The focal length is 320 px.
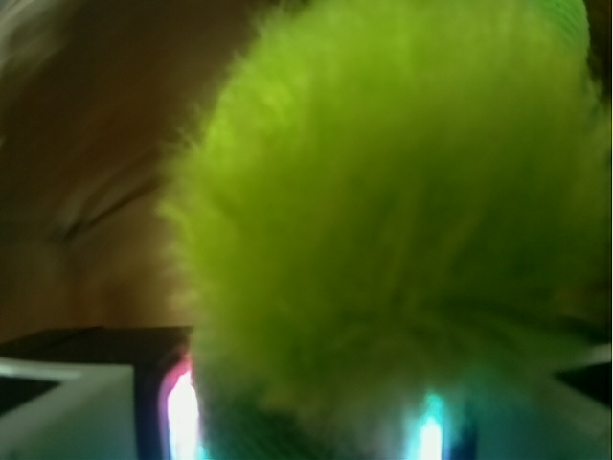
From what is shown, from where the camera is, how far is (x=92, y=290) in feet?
0.54

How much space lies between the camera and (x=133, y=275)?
0.17m

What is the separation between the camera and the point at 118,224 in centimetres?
16.7

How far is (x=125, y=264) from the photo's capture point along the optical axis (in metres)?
0.17

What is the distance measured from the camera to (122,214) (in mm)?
166

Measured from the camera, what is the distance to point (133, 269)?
6.64 inches

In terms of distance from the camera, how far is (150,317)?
0.552ft
